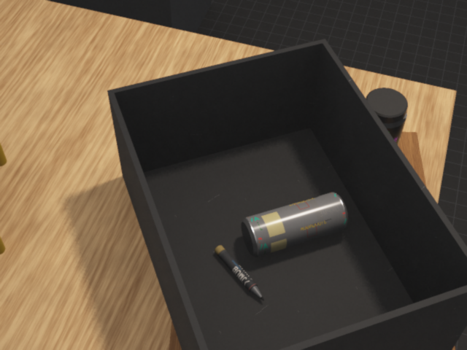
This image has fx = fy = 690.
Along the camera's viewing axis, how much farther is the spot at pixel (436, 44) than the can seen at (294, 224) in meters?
Around 1.409 meters deeper.
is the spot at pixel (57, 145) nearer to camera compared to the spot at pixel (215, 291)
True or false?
false
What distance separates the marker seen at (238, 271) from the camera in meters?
The depth is 0.881 meters.
